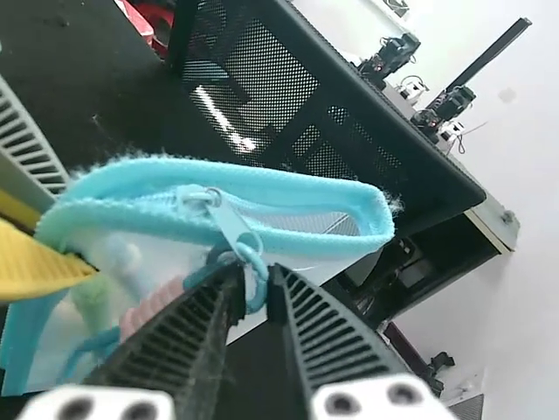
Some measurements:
[request] Is the zip slider at pixel (x=228, y=225) further back in the scene than the surface at (x=422, y=255)? Reply YES or NO.
[reply] NO
[request] How far is the surface at (x=307, y=370) from where the picture was taken? No need to be exact.
[reply] About 9cm
[request] Who's farther from the camera here, the surface at (x=323, y=65) or the surface at (x=521, y=51)?
[reply] The surface at (x=521, y=51)
